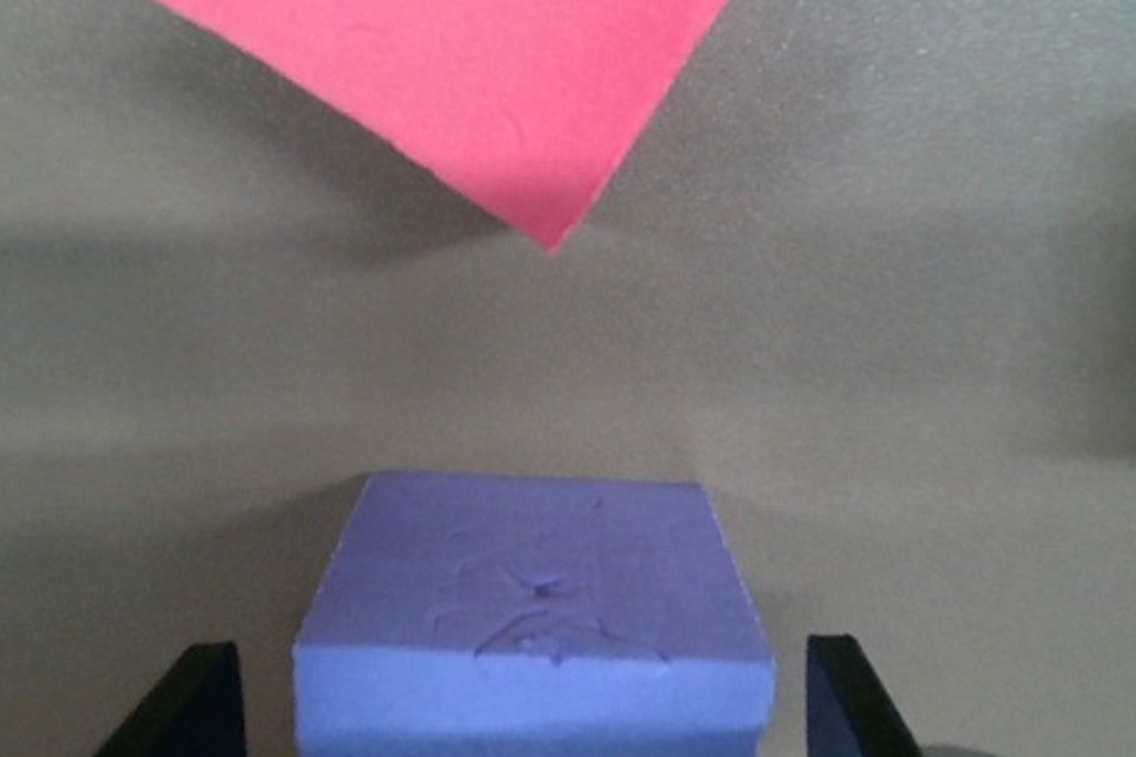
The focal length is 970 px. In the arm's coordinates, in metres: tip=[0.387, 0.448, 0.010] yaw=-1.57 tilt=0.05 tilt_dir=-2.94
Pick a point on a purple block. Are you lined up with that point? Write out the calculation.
Purple block: at (524, 698)
Going straight down, the gripper lands at: (525, 655)
Offset right in the image ≈ 0.002 m
Offset up in the image ≈ 0.019 m (as if seen from straight overhead; perspective puts the point's pixel below the landing spot)
Image right, in the arm's axes = (cos(yaw), sin(yaw)) = (cos(-1.57), sin(-1.57)) = (0.001, -1.000)
Image up, in the arm's axes = (-sin(yaw), cos(yaw)) = (1.000, 0.001)
Move = offset right × image right + offset up × image up = 0.002 × (0.001, -1.000) + 0.019 × (1.000, 0.001) = (0.019, -0.002) m
Goal = tip + move = (0.387, 0.448) + (0.019, -0.002) = (0.406, 0.446) m
Distance to move = √(0.019² + (-0.002)²) = 0.019 m
Lined up (within 0.02 m)? 0.019 < 0.02, so yes
